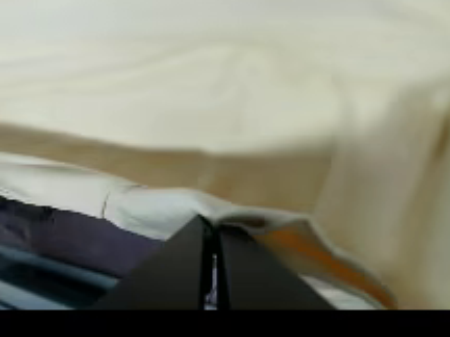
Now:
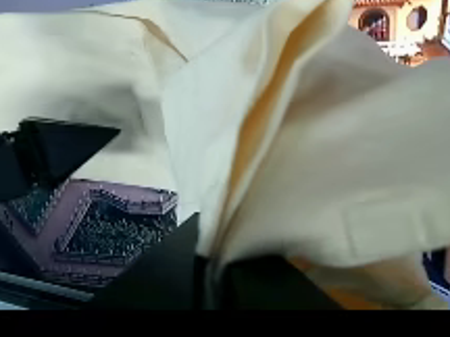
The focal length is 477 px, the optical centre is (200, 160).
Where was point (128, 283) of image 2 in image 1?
on the gripper
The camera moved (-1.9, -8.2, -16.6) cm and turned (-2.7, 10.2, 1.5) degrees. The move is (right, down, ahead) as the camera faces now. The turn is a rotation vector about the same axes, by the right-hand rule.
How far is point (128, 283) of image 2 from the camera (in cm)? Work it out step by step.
In image 1: it moves with the camera, so can't triangulate
Estimated depth ≈ 13.4 cm
